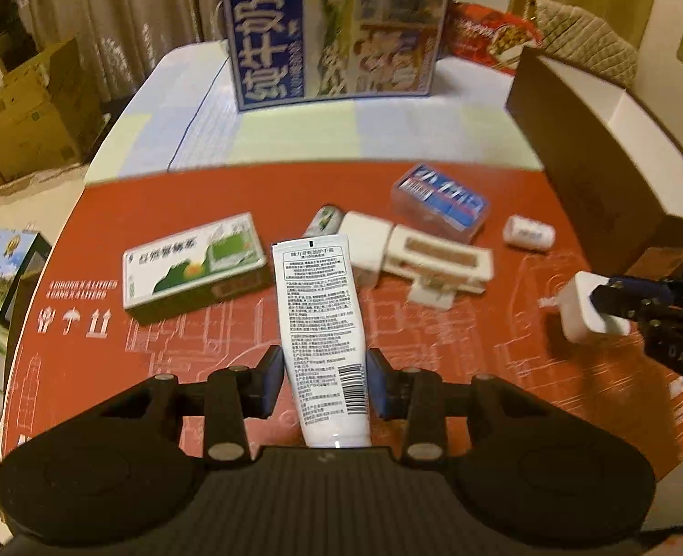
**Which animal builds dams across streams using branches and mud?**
The beaver.

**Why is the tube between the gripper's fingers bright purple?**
The tube isn't purple; it's white with dark printed text.

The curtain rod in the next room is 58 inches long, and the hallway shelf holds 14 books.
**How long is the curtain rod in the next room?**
The curtain rod is 58 inches long.

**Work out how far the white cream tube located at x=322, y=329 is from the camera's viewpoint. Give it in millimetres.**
About 160 mm.

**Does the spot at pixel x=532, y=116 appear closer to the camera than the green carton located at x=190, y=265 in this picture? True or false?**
False.

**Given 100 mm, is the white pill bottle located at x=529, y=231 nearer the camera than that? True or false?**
False.

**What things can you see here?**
A white tube, a green and white box, a clear and blue plastic box, small white items, cartons and a black gripper.

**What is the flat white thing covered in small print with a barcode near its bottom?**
It's a squeeze tube, like one for cream or lotion.

